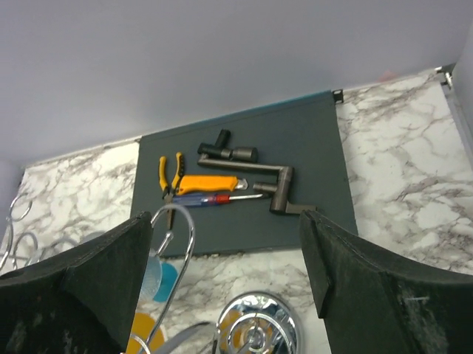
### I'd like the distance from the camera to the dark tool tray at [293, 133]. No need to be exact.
~22in

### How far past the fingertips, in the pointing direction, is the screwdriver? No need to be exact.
~10in

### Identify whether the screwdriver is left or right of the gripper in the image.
left

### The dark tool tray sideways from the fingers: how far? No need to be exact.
right 4in

